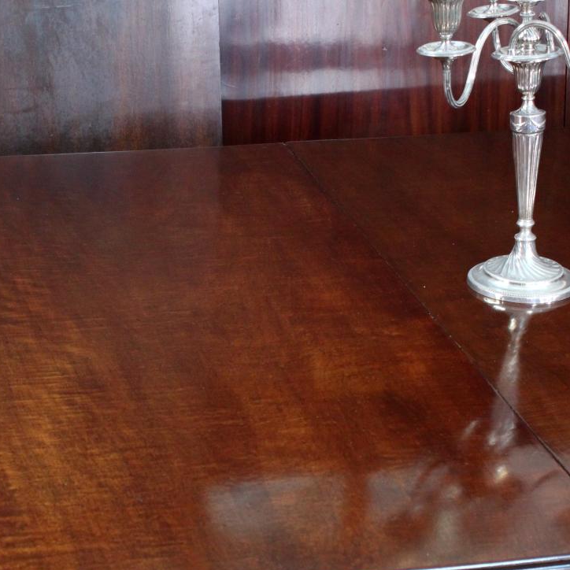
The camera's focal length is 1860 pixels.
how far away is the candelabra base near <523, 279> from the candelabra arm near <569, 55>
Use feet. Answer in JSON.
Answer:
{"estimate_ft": 1.0}
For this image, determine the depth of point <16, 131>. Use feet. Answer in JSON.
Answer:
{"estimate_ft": 9.9}
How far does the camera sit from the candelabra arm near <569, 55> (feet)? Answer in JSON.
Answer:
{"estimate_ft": 7.6}
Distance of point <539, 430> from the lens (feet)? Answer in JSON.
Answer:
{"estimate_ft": 6.8}
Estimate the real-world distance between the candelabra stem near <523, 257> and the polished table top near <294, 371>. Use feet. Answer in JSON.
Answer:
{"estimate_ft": 1.3}
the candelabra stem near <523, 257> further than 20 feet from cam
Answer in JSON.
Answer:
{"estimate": false}
